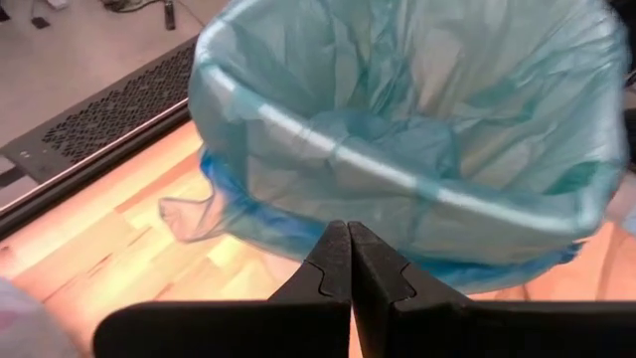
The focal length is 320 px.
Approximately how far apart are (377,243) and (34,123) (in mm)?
1855

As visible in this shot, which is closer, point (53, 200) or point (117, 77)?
point (53, 200)

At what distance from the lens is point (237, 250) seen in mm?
387

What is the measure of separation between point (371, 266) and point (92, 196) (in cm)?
44.8

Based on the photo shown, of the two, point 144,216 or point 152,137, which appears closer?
point 144,216

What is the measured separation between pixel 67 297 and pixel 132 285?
2.52 inches

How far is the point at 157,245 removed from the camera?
380 millimetres

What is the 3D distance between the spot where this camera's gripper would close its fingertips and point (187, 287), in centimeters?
31.0

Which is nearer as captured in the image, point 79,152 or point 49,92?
point 79,152

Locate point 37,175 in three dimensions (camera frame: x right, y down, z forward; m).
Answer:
(-0.557, -0.013, 0.626)

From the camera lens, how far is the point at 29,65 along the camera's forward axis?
1607mm

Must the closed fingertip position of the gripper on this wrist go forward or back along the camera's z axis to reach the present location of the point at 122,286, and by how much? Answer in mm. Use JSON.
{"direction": "forward", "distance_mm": 240}

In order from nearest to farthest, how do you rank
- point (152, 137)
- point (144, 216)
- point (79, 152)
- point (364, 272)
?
1. point (364, 272)
2. point (144, 216)
3. point (152, 137)
4. point (79, 152)

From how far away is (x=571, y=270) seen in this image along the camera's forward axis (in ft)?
1.359

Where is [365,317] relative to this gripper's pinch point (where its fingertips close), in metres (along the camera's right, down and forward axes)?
(0.001, 0.015, -0.030)

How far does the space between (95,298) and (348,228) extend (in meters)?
0.363

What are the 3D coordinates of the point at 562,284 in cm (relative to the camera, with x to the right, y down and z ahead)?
(30.7, 13.0, 40.2)

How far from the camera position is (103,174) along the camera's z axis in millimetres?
423

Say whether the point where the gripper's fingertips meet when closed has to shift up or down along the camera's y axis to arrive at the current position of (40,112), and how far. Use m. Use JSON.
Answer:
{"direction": "up", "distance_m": 0.333}

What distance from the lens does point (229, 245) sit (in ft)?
1.275

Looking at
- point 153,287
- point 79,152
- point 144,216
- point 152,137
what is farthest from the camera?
point 79,152

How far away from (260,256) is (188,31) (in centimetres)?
192.3

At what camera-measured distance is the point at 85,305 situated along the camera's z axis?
335 mm

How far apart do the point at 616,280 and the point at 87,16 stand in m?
2.539

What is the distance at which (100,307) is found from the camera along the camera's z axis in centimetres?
33.6

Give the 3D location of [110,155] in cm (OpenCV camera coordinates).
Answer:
(-27.9, -3.5, 42.5)

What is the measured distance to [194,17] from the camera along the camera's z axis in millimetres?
1965
